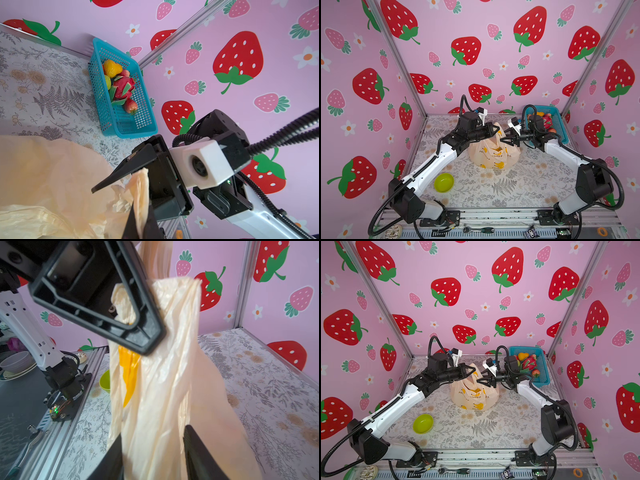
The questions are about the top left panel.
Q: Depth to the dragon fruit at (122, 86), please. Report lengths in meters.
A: 0.539 m
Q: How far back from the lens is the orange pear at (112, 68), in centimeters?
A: 52.9 cm
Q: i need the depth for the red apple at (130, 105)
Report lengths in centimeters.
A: 59.4 cm
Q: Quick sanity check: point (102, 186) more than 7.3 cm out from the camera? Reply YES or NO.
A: YES
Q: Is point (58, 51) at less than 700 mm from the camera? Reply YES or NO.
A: YES
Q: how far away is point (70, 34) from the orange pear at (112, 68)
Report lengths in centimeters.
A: 17.1 cm
